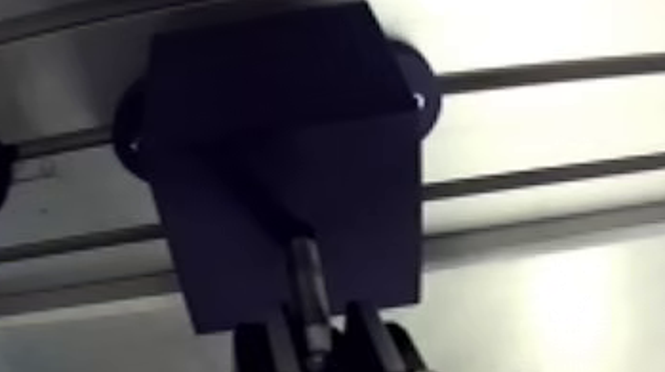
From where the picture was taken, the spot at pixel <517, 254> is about 31.4 cm away.
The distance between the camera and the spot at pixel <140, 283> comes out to 30.8 cm.
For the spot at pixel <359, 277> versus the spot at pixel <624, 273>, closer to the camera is the spot at pixel <359, 277>.
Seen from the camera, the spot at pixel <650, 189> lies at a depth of 31.6 cm.
